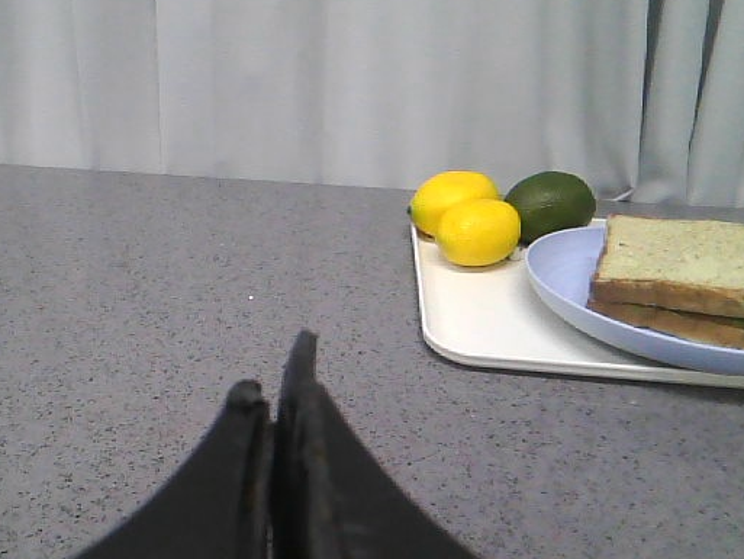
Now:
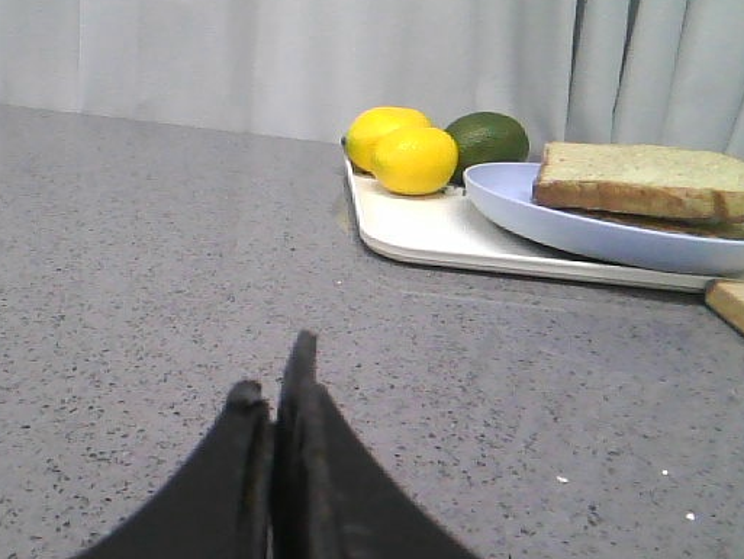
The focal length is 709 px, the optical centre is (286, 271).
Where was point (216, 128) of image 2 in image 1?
[289, 180]
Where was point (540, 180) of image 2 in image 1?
[597, 277]
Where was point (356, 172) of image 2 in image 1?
[420, 236]
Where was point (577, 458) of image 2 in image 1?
out of view
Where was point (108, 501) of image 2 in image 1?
out of view
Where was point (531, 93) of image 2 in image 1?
[602, 132]
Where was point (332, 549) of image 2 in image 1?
on the gripper
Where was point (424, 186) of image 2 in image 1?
[487, 258]
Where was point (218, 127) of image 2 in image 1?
[291, 179]
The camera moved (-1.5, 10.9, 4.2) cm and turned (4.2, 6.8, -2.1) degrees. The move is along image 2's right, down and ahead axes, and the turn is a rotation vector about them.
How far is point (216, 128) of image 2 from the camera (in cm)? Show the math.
In image 1: (289, 180)
Lens distortion: small
Without the rotation = (289, 180) rotated by (-4.2, -6.8, 2.1) degrees = (207, 231)
Parallax in y = 231 − 128 = 103 px
Pixels from centre = 231 − 271 = -40 px
Depth = (focal length × move down − pixels from centre × move ahead) / parallax = (709 × 10.9 − (-40) × 4.2) / 103 = (7728.1 − (-168)) / 103 = 7896.1 / 103 = 76.7 cm
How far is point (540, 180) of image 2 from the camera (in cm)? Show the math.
In image 1: (597, 277)
Lens distortion: small
Without the rotation = (597, 277) rotated by (-4.2, -6.8, 2.1) degrees = (501, 337)
Parallax in y = 337 − 180 = 157 px
Pixels from centre = 337 − 271 = 66 px
Depth = (focal length × move down − pixels from centre × move ahead) / parallax = (709 × 10.9 − 66 × 4.2) / 157 = (7728.1 − 277.2) / 157 = 7450.9 / 157 = 47.5 cm
